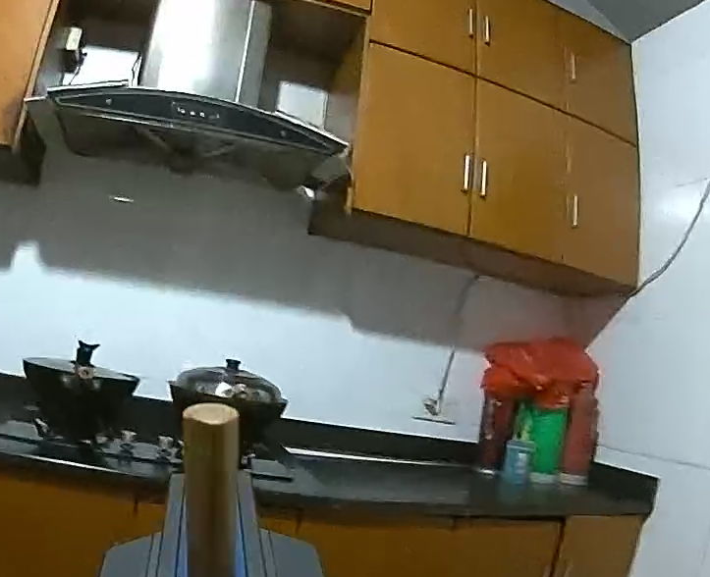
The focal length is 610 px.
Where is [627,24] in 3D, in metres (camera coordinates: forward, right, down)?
(2.142, 1.165, -1.070)

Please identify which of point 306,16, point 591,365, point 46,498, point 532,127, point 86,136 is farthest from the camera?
point 591,365

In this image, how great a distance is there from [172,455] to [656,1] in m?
2.30

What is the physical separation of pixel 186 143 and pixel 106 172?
1.183 ft

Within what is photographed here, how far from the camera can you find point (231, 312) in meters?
1.88

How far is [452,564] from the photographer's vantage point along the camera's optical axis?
1.45 m

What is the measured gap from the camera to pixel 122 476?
3.903ft

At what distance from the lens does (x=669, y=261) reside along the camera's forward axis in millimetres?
1893

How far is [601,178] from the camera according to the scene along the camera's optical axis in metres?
2.00

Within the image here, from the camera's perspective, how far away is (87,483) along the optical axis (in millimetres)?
1161

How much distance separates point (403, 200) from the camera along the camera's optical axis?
5.618 feet

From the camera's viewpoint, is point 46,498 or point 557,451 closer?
point 46,498

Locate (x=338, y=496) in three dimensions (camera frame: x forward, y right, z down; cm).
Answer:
(136.1, -2.7, 48.1)

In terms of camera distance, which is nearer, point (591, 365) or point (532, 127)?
point (532, 127)

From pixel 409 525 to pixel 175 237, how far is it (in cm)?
110.7

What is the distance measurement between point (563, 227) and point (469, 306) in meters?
0.47

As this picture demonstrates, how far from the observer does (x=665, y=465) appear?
5.635ft
